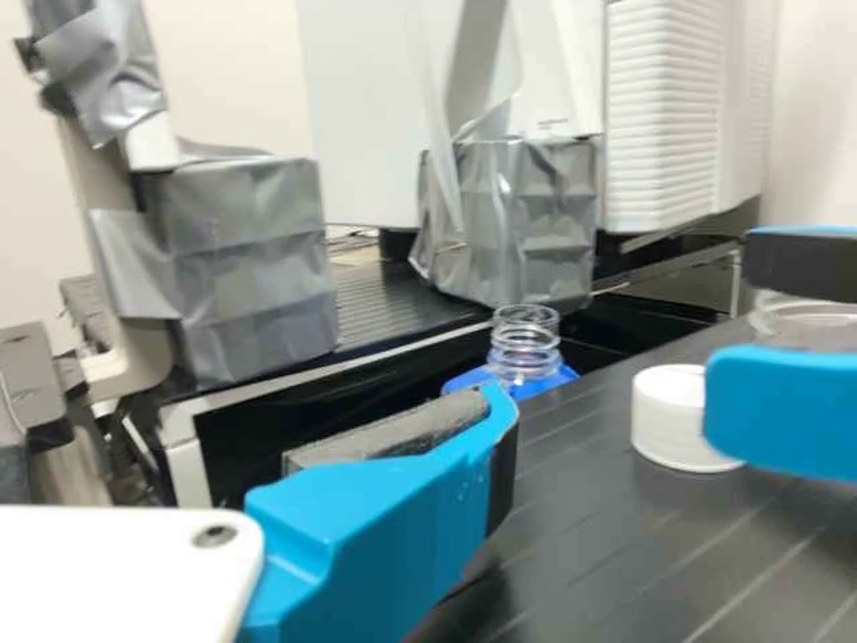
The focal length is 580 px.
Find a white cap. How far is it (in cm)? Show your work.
Position in the image: (667, 405)
Edge pixels: (652, 368), (696, 472)
Size in pixels = √((696 - 652)² + (472 - 368)²) = 113 px
Actual size ≈ 4.1 cm
Distance = focal length · actual size / size in pixels = 580 · 4.1 / 113 = 21.0 cm
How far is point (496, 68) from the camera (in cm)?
46.5
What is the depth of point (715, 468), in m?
0.205
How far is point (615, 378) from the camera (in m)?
0.288
